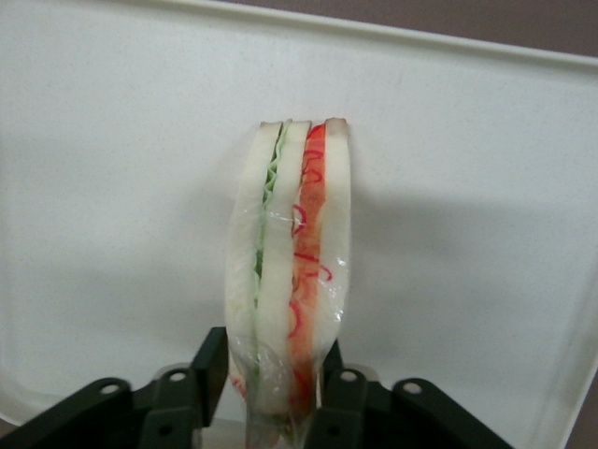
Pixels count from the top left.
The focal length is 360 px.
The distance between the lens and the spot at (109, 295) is 22 cm.
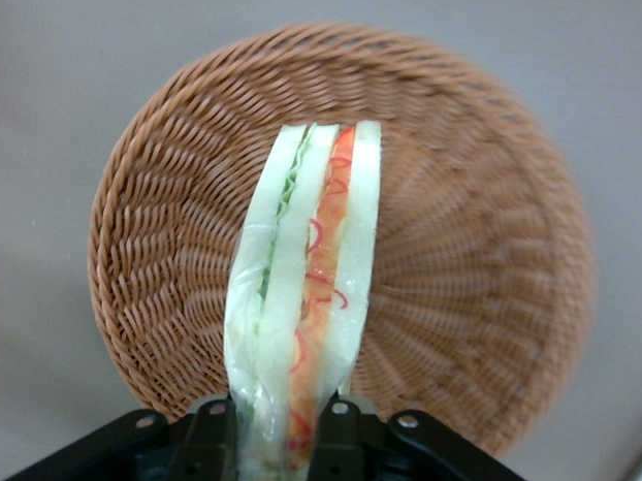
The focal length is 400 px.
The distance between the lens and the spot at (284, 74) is 22 cm.
